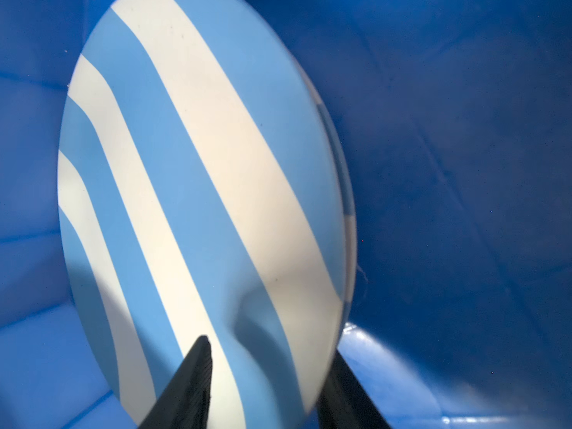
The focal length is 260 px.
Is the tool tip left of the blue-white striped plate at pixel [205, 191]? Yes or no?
No.

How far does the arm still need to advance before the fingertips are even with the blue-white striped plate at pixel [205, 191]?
1.3 in.

